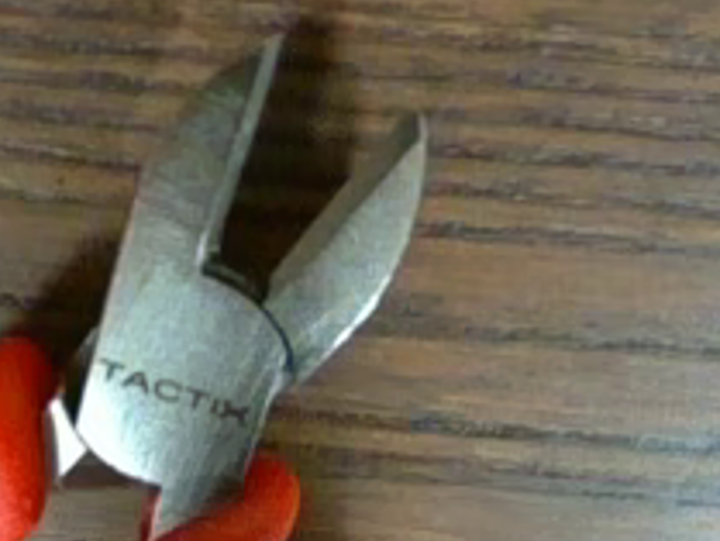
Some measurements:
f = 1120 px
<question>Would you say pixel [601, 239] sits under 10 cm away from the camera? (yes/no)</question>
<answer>yes</answer>
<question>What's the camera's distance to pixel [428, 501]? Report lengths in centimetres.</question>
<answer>about 8.7 cm</answer>
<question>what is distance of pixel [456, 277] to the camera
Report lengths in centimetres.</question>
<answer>about 8.2 cm</answer>
